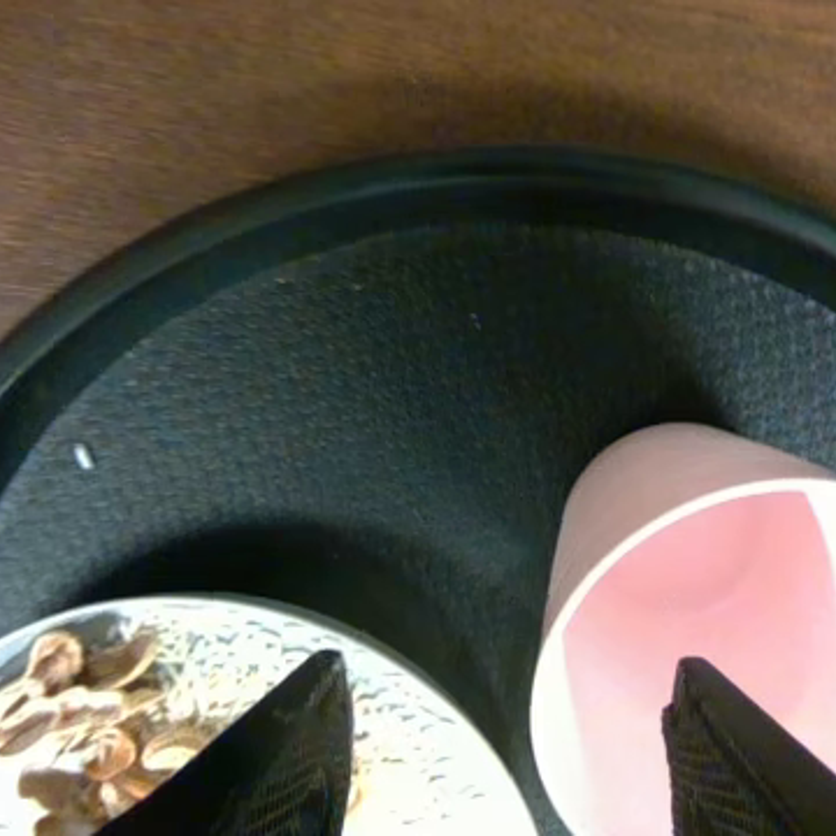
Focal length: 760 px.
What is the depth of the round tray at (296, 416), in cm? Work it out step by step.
True size: about 16.6 cm
Edges: (506, 758), (508, 149)
Size in the image = sqrt((508 - 506)^2 + (758 - 149)^2) = 609 px
Depth = focal length * true size / size in the image = 760 * 16.6 / 609 = 20.7 cm
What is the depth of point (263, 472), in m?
0.203
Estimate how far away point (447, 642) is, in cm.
21.1
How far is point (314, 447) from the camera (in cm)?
20.1
